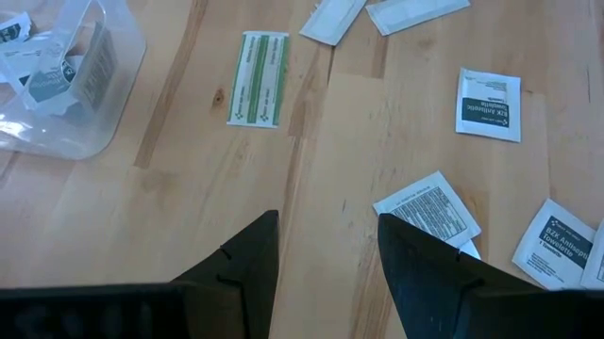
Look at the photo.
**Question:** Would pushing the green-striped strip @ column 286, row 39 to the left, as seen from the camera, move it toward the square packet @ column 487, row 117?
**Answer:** no

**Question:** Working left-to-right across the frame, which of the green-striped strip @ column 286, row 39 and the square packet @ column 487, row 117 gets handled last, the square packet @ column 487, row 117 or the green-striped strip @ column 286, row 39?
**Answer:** the square packet

